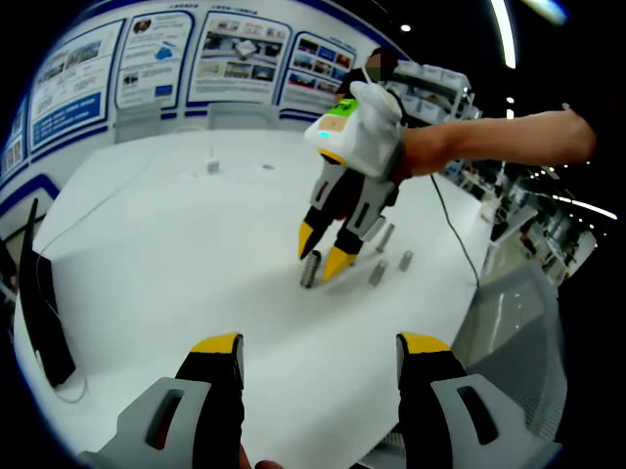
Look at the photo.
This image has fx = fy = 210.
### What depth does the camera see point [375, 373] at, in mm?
187

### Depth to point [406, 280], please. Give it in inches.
12.7

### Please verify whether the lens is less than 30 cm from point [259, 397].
yes

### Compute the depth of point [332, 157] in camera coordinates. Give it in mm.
160

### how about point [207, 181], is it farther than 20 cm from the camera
yes

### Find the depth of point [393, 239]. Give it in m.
0.416

